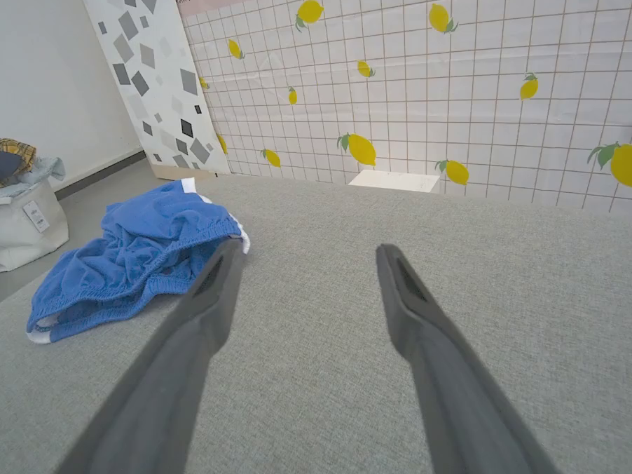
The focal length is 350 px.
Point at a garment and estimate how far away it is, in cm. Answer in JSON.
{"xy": [167, 227], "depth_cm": 34.8}
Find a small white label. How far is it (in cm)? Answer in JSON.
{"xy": [31, 208], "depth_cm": 120.8}
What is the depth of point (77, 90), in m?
1.710
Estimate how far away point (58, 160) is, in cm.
130.0
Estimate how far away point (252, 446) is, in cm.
19.3
